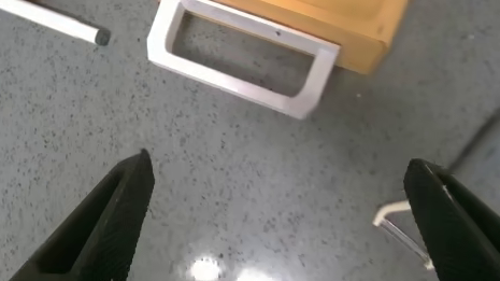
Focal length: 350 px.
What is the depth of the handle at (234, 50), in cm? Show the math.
Actual span ~ 14.5 cm
Opposite edges: (154, 20), (324, 84)
Span in the image = sqrt((324 - 154)**2 + (84 - 20)**2) = 182 px
Distance = focal length * actual span / span in the image = 350 * 14.5 / 182 = 27.9 cm
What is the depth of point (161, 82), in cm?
32.3
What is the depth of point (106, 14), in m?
0.329
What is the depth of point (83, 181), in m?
0.335
